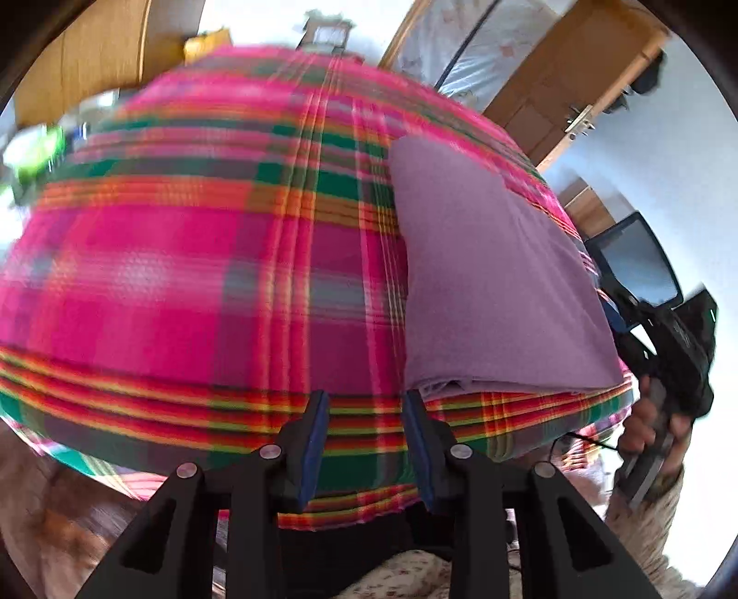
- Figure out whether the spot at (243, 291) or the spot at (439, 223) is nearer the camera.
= spot at (243, 291)
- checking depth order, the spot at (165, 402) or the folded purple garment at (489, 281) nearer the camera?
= spot at (165, 402)
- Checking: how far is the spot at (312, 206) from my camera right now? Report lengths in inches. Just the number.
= 7.4
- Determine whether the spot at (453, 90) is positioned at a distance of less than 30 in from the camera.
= no
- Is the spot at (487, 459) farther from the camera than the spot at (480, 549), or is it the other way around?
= spot at (487, 459)
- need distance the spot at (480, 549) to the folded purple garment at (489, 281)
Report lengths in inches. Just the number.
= 5.7
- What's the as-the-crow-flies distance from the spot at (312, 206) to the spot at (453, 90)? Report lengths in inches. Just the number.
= 75.1
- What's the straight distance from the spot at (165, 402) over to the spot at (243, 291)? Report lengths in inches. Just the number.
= 2.9
